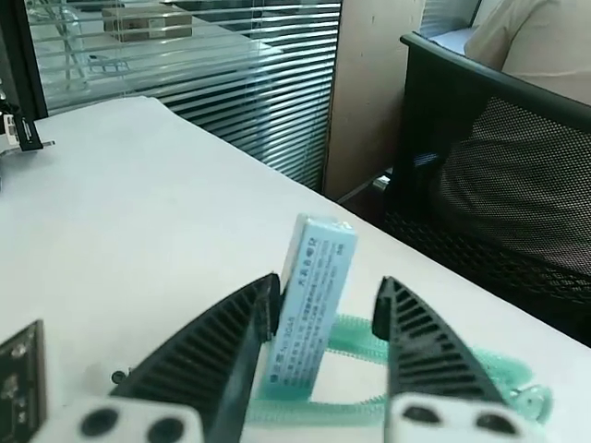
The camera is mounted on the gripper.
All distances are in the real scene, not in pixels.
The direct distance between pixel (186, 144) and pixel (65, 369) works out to 38.9 centimeters.
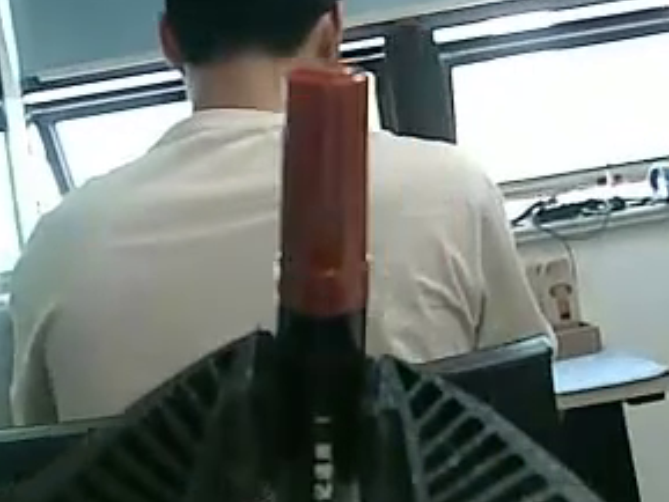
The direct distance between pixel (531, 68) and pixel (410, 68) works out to 31.3 centimeters.
